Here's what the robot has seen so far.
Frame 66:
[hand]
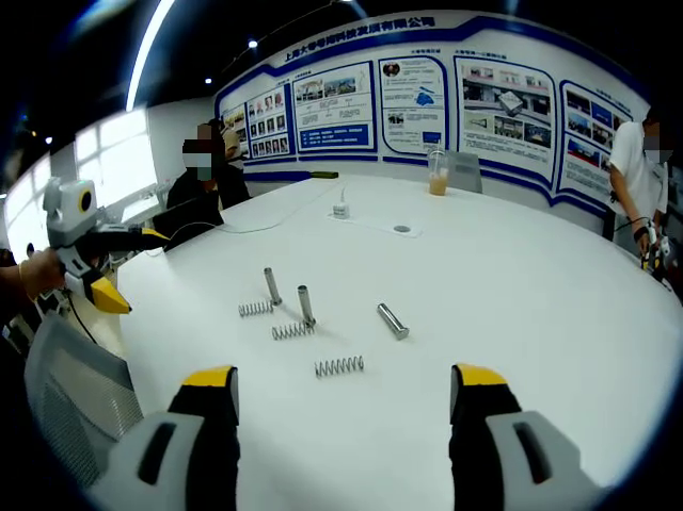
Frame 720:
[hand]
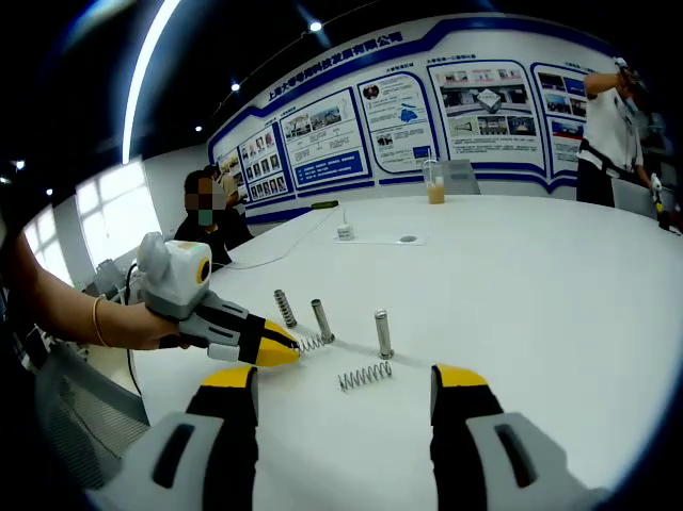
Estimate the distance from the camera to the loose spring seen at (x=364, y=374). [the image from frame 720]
The distance from the camera to the loose spring seen at (x=364, y=374) is 0.201 meters.

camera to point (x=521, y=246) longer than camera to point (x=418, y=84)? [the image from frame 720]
no

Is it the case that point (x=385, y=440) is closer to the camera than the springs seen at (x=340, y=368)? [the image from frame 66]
yes

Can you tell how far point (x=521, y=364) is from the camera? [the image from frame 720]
Point (x=521, y=364) sits 0.153 meters from the camera.

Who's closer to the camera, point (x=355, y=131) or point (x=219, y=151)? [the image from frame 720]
Point (x=355, y=131) and point (x=219, y=151) differ in depth, and the closer of them is point (x=355, y=131).

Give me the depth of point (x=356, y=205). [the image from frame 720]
Point (x=356, y=205) sits 1.082 meters from the camera.

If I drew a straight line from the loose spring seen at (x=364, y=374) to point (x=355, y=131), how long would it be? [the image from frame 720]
Straight-line distance, the loose spring seen at (x=364, y=374) to point (x=355, y=131): 2.467 meters.

